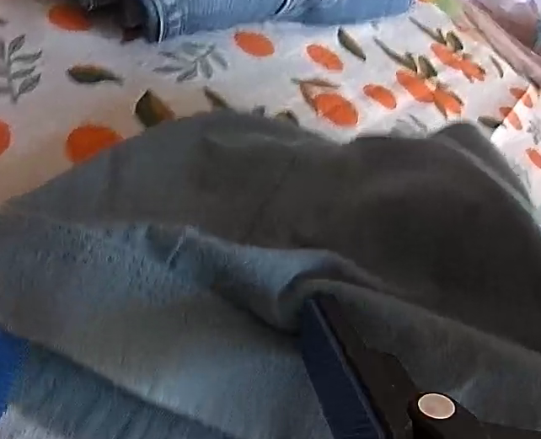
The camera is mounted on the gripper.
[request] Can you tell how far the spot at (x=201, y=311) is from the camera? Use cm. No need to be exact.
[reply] 12 centimeters
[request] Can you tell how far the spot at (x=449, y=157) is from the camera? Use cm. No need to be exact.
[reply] 14 centimeters
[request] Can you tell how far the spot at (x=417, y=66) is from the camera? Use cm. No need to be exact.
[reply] 29 centimeters
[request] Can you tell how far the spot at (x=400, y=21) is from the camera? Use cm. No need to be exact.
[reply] 32 centimeters
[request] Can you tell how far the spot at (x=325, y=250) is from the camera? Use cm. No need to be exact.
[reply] 14 centimeters
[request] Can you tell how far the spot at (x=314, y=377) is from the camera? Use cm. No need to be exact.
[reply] 11 centimeters
